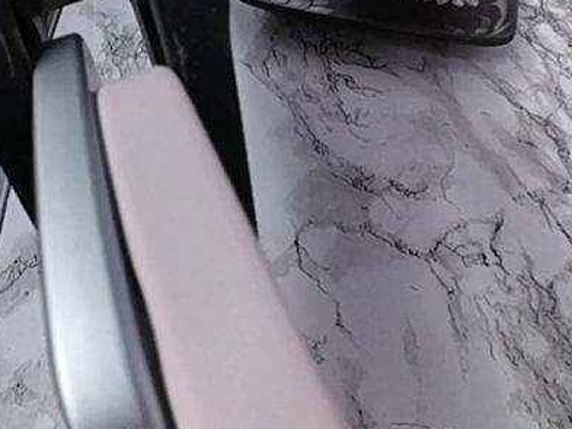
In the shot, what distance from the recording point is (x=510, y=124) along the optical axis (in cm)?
26.6

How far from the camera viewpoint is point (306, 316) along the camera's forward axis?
0.204 meters

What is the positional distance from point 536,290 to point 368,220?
84 millimetres

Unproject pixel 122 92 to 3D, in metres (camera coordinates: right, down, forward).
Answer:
(-0.020, -0.015, 0.058)

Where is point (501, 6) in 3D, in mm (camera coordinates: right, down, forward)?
(154, -141, 309)

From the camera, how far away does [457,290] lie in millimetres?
207

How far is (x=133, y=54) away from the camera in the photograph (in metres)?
0.331

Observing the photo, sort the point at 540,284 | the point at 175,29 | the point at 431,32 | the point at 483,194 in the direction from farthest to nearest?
the point at 431,32 > the point at 483,194 > the point at 540,284 > the point at 175,29

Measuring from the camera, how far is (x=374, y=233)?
0.228m

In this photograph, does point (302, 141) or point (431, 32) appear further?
point (431, 32)

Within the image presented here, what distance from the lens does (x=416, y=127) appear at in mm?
269

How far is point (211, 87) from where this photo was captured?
0.072 meters

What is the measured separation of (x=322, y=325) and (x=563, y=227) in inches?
5.07

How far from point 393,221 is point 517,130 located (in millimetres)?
101

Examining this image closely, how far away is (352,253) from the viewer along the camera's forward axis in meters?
0.221

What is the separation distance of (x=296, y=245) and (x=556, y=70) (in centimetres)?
22.1

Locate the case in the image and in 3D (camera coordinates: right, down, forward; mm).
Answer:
(224, 364), at (-5, 13, 42)

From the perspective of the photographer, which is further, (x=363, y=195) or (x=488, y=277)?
(x=363, y=195)
